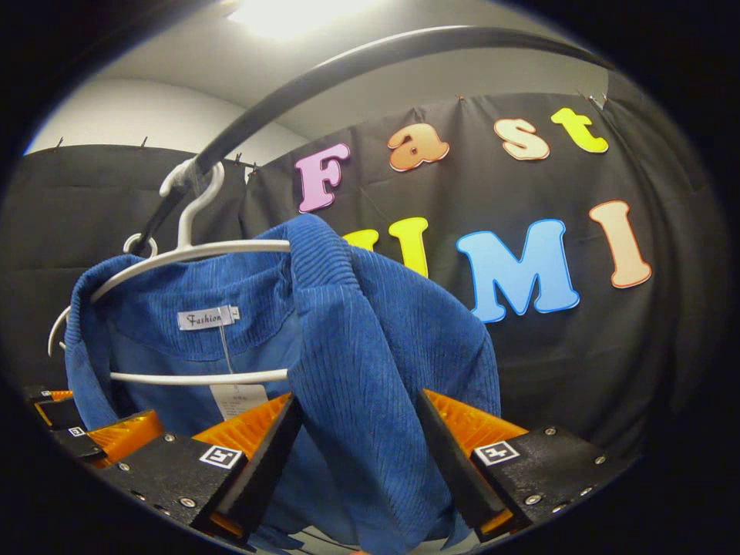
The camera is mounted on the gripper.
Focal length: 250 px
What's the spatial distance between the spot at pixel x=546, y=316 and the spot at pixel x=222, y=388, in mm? About 759 millimetres.
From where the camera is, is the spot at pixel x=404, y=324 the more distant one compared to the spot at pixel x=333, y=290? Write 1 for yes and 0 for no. 1
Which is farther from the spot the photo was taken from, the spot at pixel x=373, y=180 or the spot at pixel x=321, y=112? The spot at pixel x=321, y=112.
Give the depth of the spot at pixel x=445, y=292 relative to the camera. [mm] About 155 millimetres.
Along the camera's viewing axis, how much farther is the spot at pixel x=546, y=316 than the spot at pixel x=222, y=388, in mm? About 427 millimetres.
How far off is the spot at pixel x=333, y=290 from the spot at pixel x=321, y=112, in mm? About 2717 millimetres.
